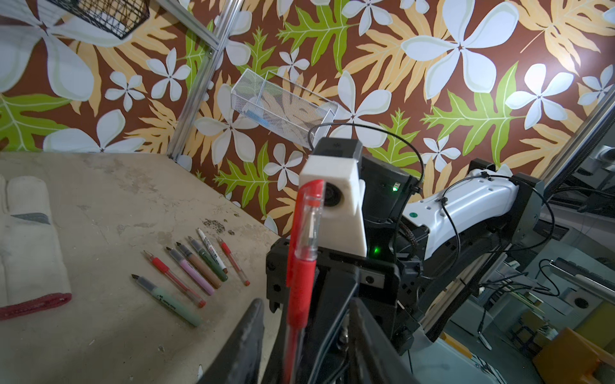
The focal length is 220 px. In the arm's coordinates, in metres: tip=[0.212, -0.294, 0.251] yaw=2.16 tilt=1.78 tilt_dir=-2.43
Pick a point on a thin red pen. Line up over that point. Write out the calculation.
Thin red pen: pixel (299, 289)
Spot straight below the gripper: (279, 354)
Gap right in the image ≈ -0.008 m (measured parallel to the ground, though from here the point appears right of the landing spot)
Gap up in the image ≈ -0.002 m
Image right, in the arm's axes = (cos(yaw), sin(yaw)) = (cos(2.16), sin(2.16)) = (-0.556, 0.831)
Image up, in the arm's axes = (-sin(yaw), cos(yaw)) = (-0.831, -0.556)
Move = gap right · image right + gap up · image up = -0.008 · (-0.556, 0.831) + (-0.002) · (-0.831, -0.556) = (0.006, -0.006) m
New position = tip + move = (0.212, -0.294) + (0.006, -0.006) = (0.218, -0.300) m
Length of the move = √(0.006² + (-0.006)²) = 0.008 m
Lined up before the move (within 0.02 m)? 0.008 < 0.02, so yes
